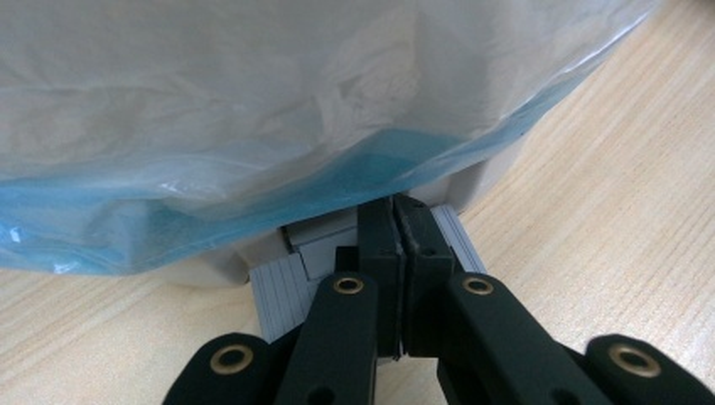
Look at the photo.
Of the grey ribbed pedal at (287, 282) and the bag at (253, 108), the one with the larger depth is the grey ribbed pedal.
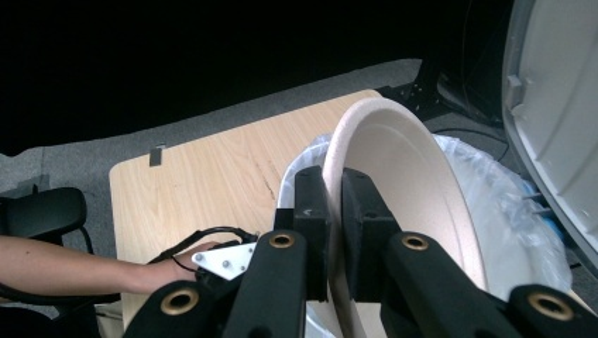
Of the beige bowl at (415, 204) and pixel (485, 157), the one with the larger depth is pixel (485, 157).
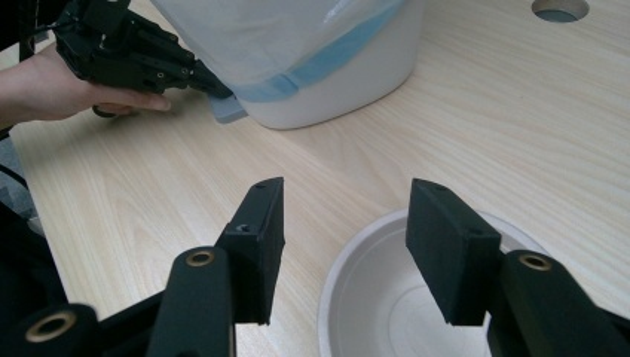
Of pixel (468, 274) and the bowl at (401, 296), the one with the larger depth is the bowl at (401, 296).
